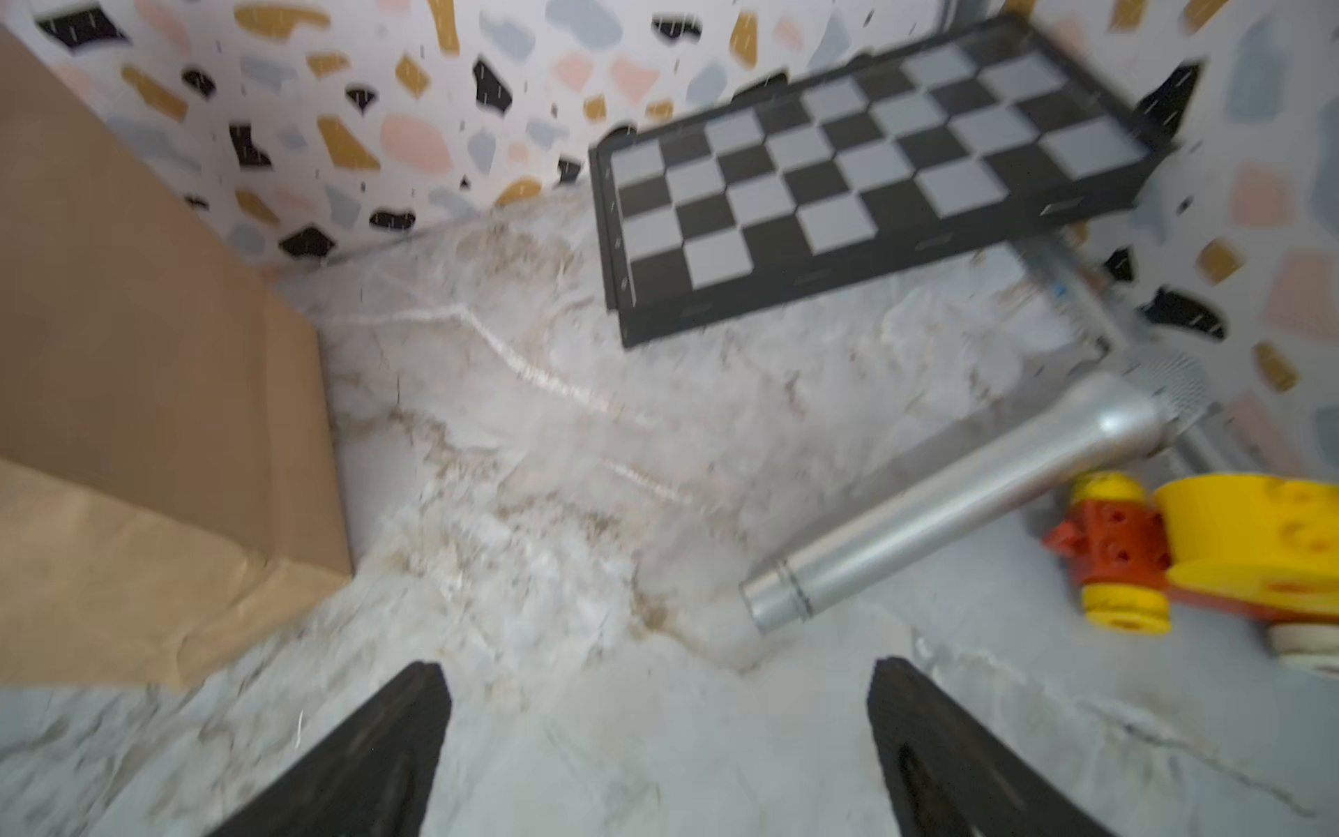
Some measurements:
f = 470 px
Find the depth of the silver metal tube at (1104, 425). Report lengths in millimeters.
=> About 212 millimeters.
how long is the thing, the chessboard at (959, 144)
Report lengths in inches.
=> About 13.8 inches.
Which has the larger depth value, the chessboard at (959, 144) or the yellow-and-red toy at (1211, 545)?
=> It's the chessboard.
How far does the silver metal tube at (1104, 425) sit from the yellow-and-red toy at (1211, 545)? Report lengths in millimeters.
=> Best guess: 57 millimeters.
